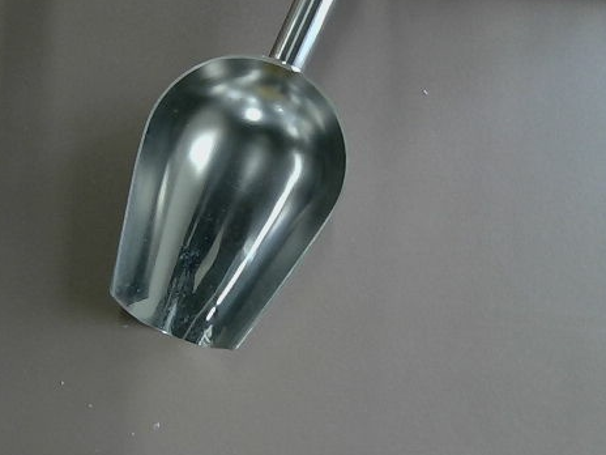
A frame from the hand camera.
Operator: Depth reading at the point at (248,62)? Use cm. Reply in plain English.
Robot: 27.9 centimetres or so.
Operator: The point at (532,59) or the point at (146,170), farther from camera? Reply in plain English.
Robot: The point at (532,59) is farther.
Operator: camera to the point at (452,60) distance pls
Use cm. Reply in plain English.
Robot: It's 33.4 centimetres away.
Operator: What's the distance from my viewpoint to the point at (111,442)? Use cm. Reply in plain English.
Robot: Looks like 31.3 centimetres.
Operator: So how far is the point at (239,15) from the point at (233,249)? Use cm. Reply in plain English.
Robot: About 12.7 centimetres.
